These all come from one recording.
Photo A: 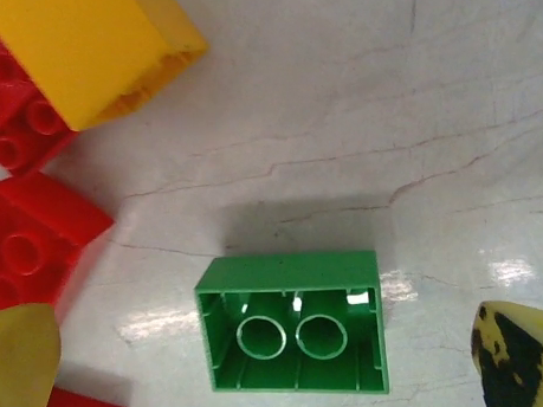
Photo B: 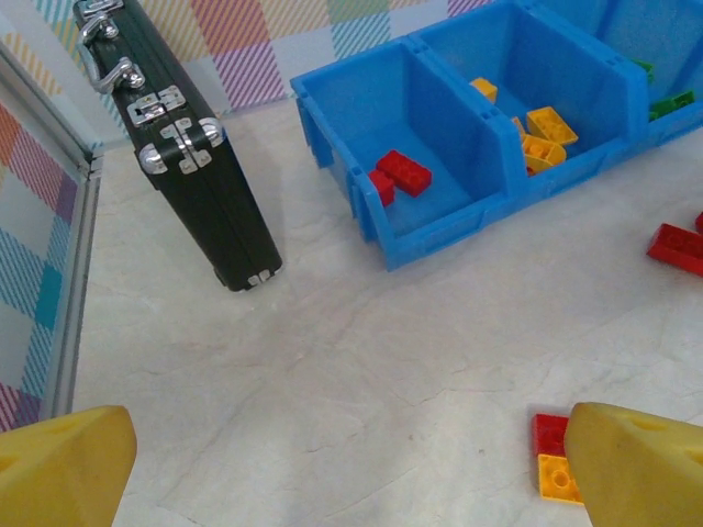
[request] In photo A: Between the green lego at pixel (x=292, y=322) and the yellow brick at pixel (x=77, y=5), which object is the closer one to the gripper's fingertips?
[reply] green lego
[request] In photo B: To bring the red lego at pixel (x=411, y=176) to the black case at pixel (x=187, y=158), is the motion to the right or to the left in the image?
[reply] left
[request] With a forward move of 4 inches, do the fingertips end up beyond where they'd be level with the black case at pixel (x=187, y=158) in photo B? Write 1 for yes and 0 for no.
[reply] 0
